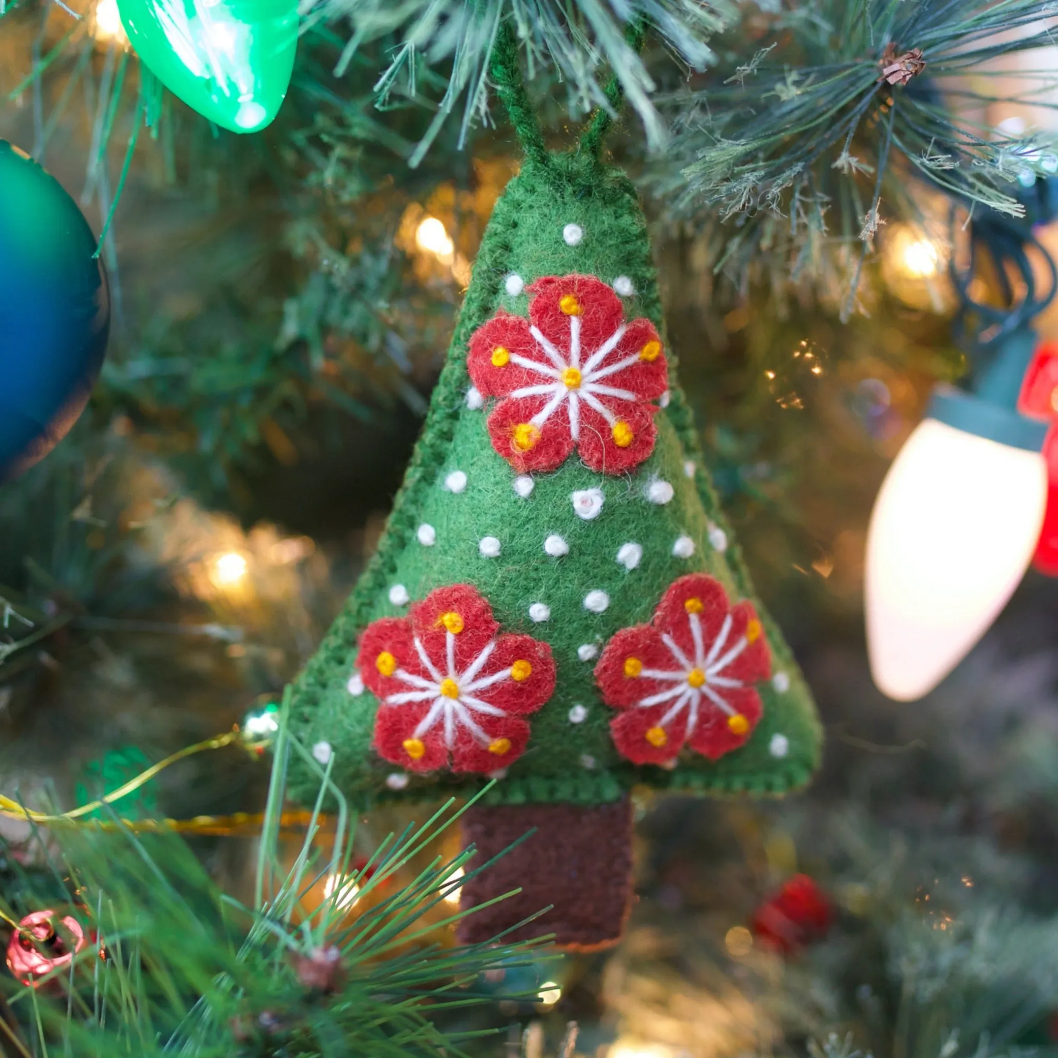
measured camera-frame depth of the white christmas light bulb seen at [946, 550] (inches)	8.9
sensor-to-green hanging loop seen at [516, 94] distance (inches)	7.5
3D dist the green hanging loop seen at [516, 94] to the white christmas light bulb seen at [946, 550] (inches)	4.3
